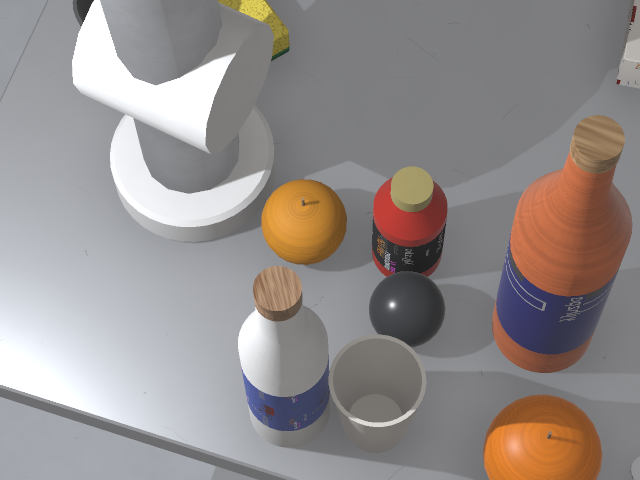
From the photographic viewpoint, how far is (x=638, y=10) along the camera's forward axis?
1.272 meters

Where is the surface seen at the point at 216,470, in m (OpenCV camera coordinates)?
(-0.136, 0.302, 2.087)

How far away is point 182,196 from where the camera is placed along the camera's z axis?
1215mm

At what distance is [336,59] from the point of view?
1.304m

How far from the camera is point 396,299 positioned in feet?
3.791

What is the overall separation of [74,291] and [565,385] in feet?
1.245

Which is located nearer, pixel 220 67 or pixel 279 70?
pixel 220 67

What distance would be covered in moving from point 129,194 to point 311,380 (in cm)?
25.0

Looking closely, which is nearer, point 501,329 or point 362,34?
point 501,329

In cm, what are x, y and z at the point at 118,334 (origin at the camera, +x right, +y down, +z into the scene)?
(-15.3, 7.2, 120.7)

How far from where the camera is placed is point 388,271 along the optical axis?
1212 millimetres

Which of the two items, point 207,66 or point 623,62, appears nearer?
point 207,66

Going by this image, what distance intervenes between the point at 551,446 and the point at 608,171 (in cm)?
23.1

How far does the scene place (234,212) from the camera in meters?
1.212

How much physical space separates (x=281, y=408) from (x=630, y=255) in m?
0.318

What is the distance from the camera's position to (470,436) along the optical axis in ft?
3.836

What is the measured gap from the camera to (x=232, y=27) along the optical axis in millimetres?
1067

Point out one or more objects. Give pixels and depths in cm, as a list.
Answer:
- cup (376, 390): 117.4 cm
